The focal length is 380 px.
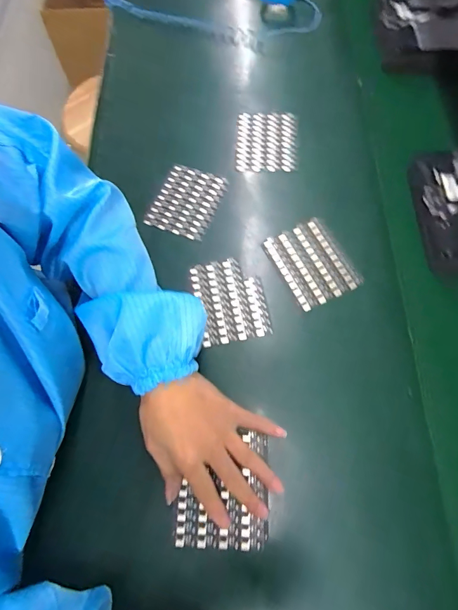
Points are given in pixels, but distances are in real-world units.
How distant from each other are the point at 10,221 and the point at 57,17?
35.64 inches

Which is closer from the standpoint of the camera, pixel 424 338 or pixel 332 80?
pixel 424 338

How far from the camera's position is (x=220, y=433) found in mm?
340

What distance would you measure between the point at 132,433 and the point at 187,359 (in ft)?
0.330

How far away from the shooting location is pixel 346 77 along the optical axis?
1.763ft

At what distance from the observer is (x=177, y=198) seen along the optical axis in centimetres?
48.3

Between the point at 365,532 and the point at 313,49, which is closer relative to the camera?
the point at 365,532

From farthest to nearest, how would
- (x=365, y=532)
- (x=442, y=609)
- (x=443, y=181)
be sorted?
(x=443, y=181)
(x=365, y=532)
(x=442, y=609)

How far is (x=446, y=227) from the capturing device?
419 millimetres

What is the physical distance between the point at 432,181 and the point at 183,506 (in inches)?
17.86

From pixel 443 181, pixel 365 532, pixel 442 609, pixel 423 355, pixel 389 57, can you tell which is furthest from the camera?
pixel 389 57

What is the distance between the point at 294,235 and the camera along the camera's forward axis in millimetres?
450

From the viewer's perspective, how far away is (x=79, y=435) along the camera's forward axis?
0.359 m

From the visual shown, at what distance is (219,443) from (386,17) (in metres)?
0.639

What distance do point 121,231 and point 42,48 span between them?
1.398 m

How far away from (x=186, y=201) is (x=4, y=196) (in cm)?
23.8

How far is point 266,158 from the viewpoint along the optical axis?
499 millimetres

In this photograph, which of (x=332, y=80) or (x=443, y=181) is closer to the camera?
(x=443, y=181)

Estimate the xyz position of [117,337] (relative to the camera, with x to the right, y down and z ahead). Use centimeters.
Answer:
(-9.9, 2.8, 33.3)

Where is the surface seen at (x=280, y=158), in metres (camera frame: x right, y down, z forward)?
(0.067, -0.194, 0.497)

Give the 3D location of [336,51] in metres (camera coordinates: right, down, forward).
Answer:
(0.159, -0.375, 0.556)

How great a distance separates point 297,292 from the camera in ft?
1.396

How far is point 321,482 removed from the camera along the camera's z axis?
0.397 m
